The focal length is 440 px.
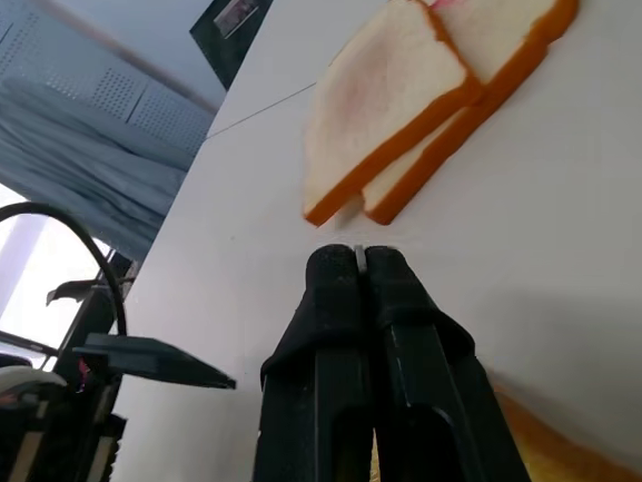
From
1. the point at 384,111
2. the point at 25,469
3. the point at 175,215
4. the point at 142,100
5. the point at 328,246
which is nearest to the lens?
the point at 328,246

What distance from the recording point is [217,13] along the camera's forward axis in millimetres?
1021

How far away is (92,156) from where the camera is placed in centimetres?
134.0

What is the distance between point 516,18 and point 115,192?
1398mm

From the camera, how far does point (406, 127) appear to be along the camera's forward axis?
0.712ft

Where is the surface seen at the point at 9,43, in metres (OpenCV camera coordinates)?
(-0.937, -0.593, 1.258)

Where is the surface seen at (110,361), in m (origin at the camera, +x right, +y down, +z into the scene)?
(-0.101, 0.058, 0.207)

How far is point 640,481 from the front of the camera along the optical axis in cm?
10.0

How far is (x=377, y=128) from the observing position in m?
0.237

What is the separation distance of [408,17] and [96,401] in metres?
0.278

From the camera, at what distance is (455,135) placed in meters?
0.212

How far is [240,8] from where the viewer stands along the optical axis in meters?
0.955

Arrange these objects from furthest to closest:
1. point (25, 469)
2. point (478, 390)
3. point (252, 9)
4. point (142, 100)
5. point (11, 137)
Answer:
1. point (142, 100)
2. point (11, 137)
3. point (252, 9)
4. point (25, 469)
5. point (478, 390)

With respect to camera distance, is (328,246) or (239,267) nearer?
(328,246)

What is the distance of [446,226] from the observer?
7.82 inches

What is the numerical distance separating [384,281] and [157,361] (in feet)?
0.494

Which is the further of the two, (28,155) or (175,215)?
(28,155)

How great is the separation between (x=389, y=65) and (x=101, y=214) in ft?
4.377

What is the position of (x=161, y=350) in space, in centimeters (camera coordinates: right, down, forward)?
(-7.3, 5.0, 19.8)

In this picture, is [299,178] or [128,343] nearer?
[128,343]

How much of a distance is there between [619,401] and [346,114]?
0.691 ft

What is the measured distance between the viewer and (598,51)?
17.4 centimetres

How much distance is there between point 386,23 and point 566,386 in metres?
0.244
